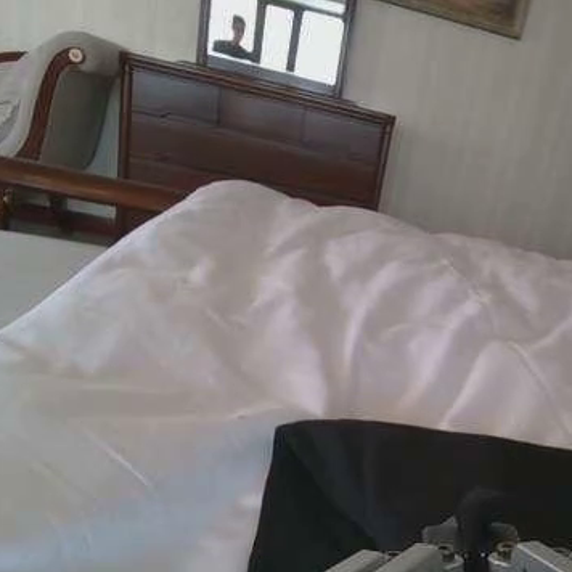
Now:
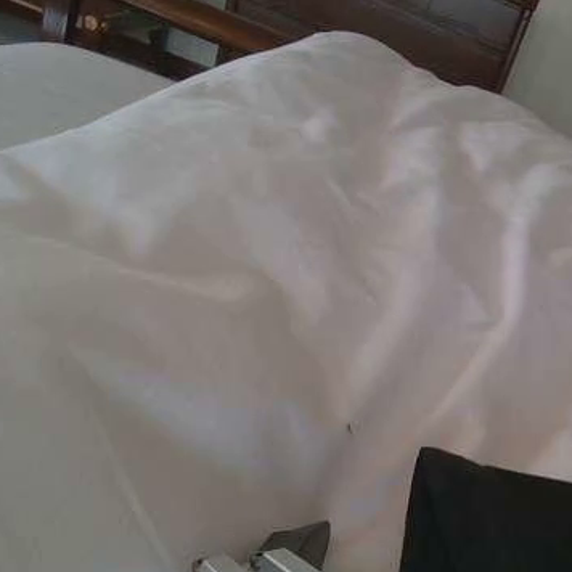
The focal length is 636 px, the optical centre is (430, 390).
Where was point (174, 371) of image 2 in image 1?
[122, 431]
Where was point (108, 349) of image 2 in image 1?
[87, 424]
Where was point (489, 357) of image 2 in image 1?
[323, 404]
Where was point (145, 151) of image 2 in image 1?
[82, 318]
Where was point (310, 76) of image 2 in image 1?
[194, 232]
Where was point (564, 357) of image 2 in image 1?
[380, 396]
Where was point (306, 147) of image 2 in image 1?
[191, 291]
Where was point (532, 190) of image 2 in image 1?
[377, 286]
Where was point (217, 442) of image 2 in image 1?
[150, 461]
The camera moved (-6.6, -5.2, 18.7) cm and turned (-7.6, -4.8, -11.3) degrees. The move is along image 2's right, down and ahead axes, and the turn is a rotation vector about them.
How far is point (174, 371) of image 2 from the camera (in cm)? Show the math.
In image 1: (122, 431)
Lens distortion: small
With the camera's turn undone = (122, 431) rotated by (7.6, 4.8, 11.3) degrees = (190, 293)
Parallax in y = 293 - 371 = -78 px
Pixels from centre = 293 - 390 = -97 px
Depth = (focal length × move down - pixels from centre × move ahead) / parallax = (636 × (-5.2) - (-97) × 18.7) / (-78) = (-3307.2 - (-1813.9)) / (-78) = -1493.3 / (-78) = 19.1 cm
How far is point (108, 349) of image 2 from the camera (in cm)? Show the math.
In image 1: (87, 424)
Lens distortion: small
With the camera's turn undone = (87, 424) rotated by (7.6, 4.8, 11.3) degrees = (158, 280)
Parallax in y = 280 - 349 = -69 px
Pixels from centre = 280 - 390 = -110 px
Depth = (focal length × move down - pixels from centre × move ahead) / parallax = (636 × (-5.2) - (-110) × 18.7) / (-69) = (-3307.2 - (-2057)) / (-69) = -1250.2 / (-69) = 18.1 cm
